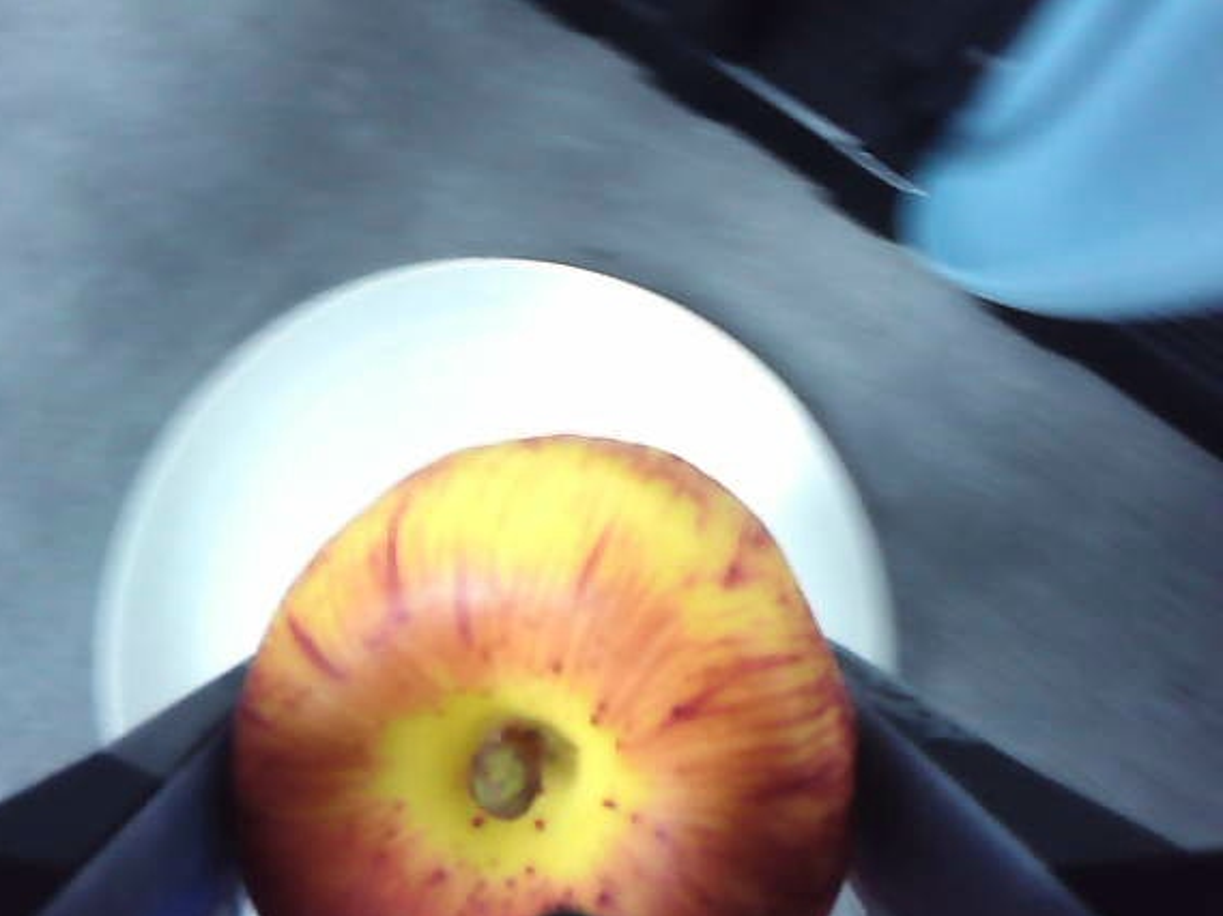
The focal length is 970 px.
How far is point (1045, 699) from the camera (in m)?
0.253
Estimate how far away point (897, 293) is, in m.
0.281
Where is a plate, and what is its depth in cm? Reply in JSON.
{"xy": [418, 362], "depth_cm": 28.0}
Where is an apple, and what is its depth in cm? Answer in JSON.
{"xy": [547, 689], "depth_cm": 9.1}
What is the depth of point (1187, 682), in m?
0.250
